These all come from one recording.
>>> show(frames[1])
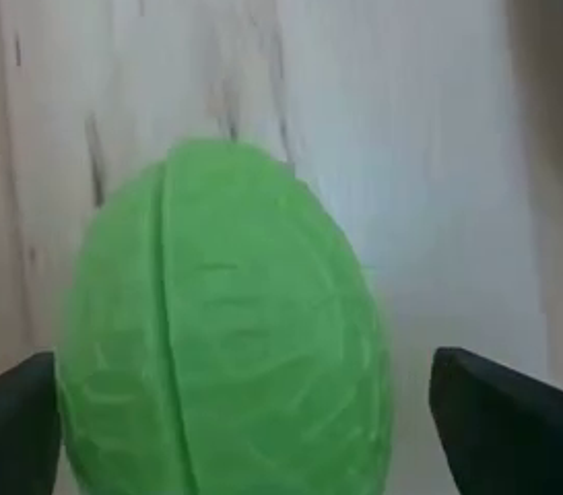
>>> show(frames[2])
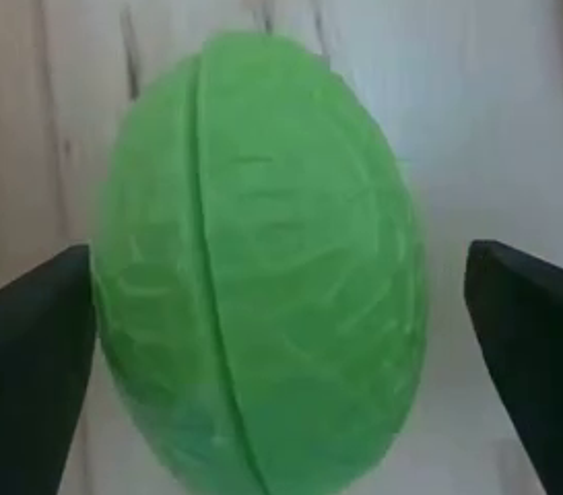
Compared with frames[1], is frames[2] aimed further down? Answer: Yes
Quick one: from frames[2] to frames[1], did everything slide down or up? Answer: Down
